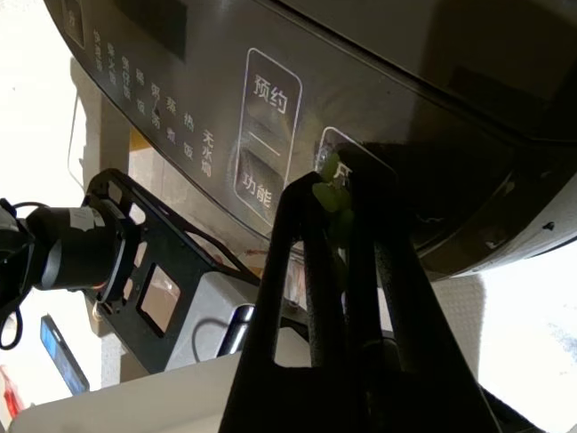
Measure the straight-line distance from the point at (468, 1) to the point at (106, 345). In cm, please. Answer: 83
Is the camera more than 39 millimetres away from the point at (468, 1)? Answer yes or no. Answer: yes
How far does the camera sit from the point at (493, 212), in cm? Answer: 10
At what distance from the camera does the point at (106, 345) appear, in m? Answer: 0.83
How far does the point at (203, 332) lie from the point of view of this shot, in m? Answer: 0.53
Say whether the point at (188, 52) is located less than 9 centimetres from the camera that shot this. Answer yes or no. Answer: no
